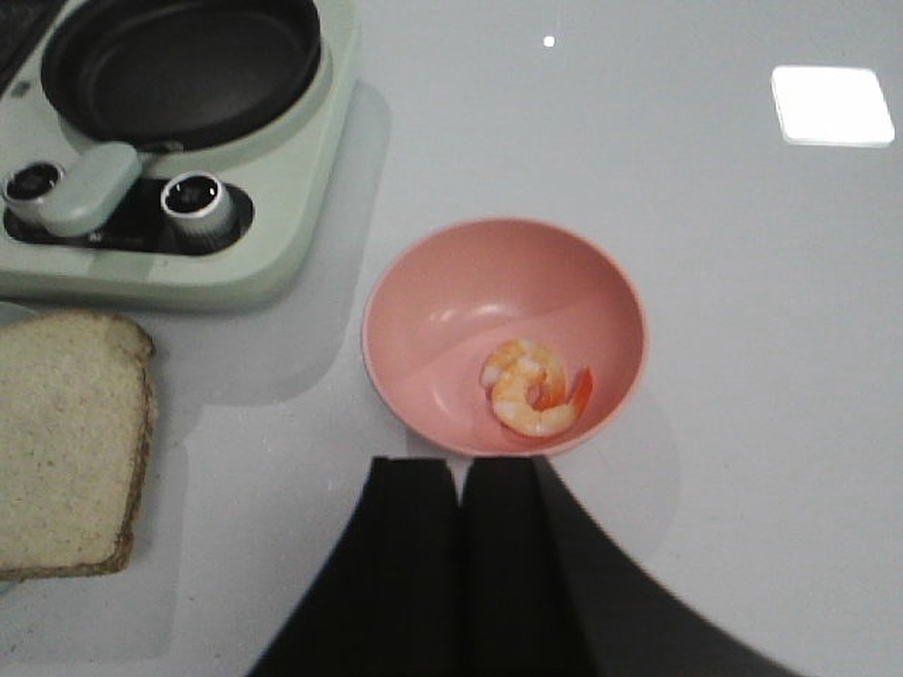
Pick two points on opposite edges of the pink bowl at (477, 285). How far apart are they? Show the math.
Physical span ≈ 13.4 cm
Edges: (363, 337), (645, 337)
Apparent span = 645 - 363 = 282 px
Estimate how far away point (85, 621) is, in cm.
32.8
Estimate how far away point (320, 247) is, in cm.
43.6
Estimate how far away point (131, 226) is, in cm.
37.2
